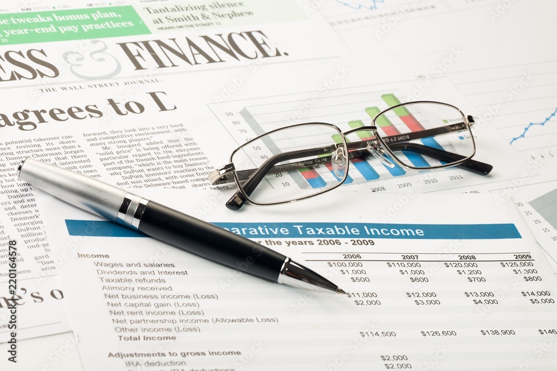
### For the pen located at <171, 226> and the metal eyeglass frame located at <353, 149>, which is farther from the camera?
the metal eyeglass frame

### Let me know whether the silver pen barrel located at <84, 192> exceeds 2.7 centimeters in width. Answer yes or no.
no

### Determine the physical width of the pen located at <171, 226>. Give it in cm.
1.3 centimeters

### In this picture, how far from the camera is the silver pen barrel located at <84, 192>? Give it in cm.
31.7 centimeters

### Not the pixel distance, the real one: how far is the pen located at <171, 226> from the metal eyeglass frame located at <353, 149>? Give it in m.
0.104 meters

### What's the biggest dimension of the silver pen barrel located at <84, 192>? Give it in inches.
2.1 inches

